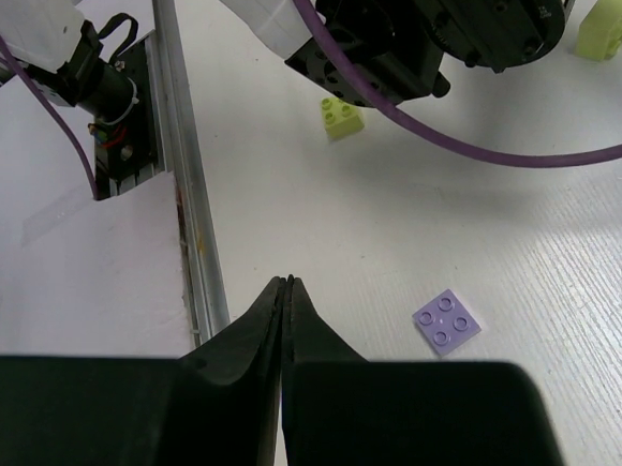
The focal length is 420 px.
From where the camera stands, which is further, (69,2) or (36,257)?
(36,257)

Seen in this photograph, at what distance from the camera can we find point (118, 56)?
22.67 inches

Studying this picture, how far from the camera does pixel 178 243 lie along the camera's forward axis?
1.397 ft

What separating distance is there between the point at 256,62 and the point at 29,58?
22.1cm

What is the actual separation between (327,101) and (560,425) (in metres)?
0.300

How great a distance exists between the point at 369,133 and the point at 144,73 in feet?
1.115

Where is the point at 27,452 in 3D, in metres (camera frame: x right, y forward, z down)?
(-0.020, 0.028, 0.015)

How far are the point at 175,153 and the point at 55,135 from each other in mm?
261

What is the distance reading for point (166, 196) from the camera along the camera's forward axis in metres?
0.456

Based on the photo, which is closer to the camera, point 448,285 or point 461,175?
point 448,285

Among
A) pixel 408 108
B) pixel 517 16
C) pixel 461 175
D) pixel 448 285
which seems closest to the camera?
pixel 517 16

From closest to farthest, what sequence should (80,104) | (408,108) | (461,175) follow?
(461,175) < (408,108) < (80,104)

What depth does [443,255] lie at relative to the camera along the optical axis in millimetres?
311

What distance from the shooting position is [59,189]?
56.2cm

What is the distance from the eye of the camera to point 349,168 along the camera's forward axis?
1.214ft

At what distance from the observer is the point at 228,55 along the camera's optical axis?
19.34 inches

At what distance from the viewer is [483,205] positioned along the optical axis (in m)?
0.309

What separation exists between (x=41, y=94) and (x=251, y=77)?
227 mm

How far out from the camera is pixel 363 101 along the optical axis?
9.78 inches

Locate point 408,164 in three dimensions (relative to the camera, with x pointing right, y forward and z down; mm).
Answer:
(79, 346, -56)

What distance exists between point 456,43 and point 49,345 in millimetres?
505

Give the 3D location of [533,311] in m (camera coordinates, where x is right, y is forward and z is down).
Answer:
(0.145, 0.274, 0.051)

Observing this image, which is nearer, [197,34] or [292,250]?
[292,250]
